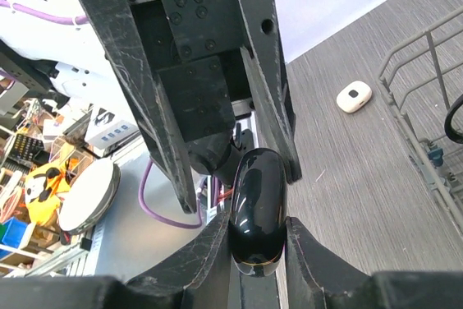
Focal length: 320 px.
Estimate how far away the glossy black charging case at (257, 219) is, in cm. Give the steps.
Real size ≈ 5.2 cm
Edges: (257, 148), (257, 276)
Size in pixels = 276 − 148 = 128 px
Distance = focal length × real size / size in pixels = 320 × 5.2 / 128 = 13.0 cm
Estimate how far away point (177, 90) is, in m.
0.195
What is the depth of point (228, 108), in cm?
20.8
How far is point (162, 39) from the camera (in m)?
0.182
